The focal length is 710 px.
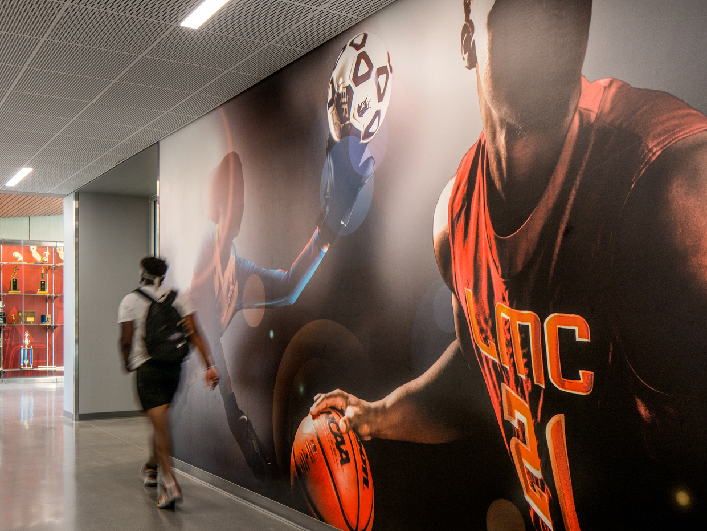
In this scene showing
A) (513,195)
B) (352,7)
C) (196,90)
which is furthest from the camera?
(196,90)

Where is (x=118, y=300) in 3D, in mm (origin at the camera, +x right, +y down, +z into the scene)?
(-3228, 484, 9573)

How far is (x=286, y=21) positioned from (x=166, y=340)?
2293mm

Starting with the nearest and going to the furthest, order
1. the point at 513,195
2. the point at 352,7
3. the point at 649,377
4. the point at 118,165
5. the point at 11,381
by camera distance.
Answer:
the point at 649,377 → the point at 513,195 → the point at 352,7 → the point at 118,165 → the point at 11,381

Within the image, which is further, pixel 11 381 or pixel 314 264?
pixel 11 381

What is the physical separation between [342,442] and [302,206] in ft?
5.12

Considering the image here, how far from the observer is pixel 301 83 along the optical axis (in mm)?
4879

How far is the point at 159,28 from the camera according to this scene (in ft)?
14.1

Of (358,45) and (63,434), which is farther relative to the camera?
(63,434)

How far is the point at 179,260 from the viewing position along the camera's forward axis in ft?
21.9

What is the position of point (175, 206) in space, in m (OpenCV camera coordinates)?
(-1.73, -0.57, 6.77)

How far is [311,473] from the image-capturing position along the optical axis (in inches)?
179

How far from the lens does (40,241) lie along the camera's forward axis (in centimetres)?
1648

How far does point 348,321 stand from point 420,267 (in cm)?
74

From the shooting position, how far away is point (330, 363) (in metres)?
4.46

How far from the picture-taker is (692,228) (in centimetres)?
254

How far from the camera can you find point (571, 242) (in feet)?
9.71

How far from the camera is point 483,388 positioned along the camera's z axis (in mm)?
3333

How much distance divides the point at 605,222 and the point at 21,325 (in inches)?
623

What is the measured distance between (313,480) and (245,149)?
2568mm

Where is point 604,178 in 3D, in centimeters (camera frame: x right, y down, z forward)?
(98, -34, 284)

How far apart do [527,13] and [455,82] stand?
0.51 meters

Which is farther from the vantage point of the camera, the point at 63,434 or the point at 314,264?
the point at 63,434
